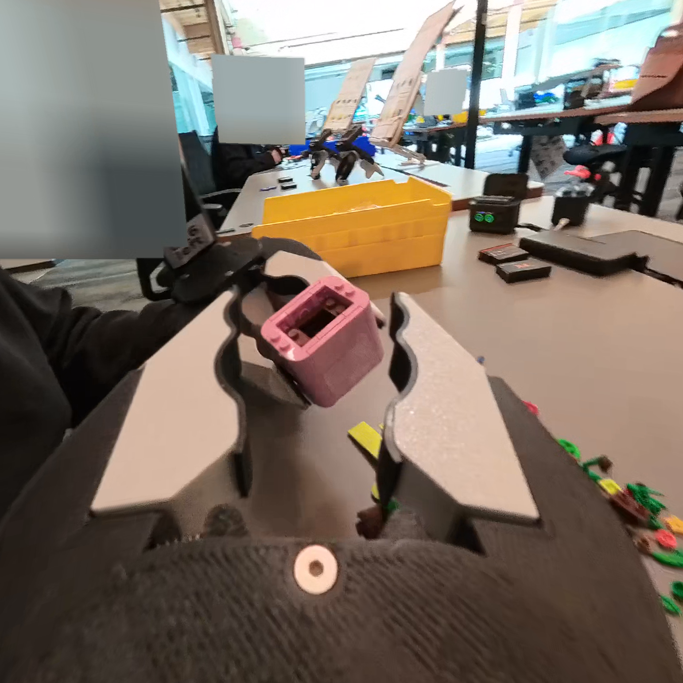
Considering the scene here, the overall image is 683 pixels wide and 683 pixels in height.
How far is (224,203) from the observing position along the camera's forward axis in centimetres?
156.5

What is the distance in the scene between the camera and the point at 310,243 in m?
0.50

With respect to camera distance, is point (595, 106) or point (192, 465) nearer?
point (192, 465)

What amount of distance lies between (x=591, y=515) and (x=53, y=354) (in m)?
0.44

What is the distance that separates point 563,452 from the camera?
0.08m

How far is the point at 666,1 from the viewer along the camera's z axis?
4702 mm

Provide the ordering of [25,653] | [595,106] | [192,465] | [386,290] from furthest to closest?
[595,106], [386,290], [192,465], [25,653]

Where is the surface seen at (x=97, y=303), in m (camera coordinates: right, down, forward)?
(-1.820, -0.294, 2.486)

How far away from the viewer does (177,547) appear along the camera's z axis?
0.171 feet

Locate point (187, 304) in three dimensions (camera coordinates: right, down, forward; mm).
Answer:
(-109, -27, 237)

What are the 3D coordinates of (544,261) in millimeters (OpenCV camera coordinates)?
(280, -116, 519)

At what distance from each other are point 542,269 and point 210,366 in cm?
48.6

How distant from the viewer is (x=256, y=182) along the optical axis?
1.47m

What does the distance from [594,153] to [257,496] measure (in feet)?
10.29

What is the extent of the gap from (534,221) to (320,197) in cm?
40.3

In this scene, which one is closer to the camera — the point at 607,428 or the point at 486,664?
the point at 486,664

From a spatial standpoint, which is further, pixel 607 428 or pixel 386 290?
pixel 386 290

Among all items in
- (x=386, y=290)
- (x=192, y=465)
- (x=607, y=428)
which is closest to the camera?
(x=192, y=465)

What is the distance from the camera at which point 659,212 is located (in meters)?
2.44

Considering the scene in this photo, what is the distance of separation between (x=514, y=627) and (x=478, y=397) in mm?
46

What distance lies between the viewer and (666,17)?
4.73 metres

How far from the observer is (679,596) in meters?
0.18

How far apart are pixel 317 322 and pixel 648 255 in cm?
53.2
